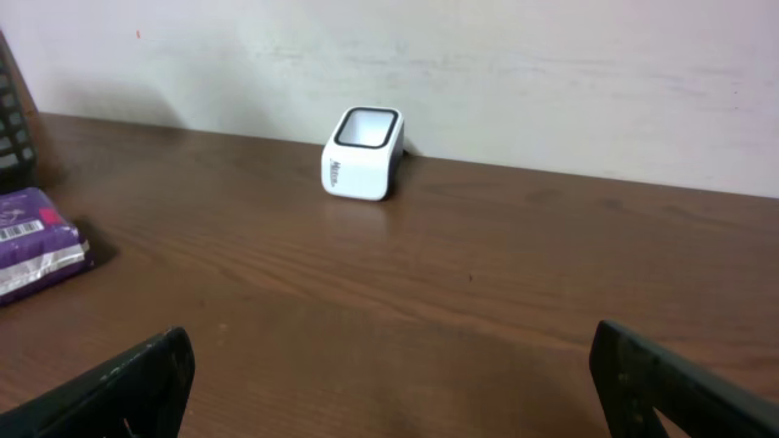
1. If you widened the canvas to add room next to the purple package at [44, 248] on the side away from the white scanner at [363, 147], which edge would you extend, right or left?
Left
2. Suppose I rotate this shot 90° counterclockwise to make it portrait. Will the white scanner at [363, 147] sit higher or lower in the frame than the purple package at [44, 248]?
Higher
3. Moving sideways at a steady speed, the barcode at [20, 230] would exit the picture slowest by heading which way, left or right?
Right
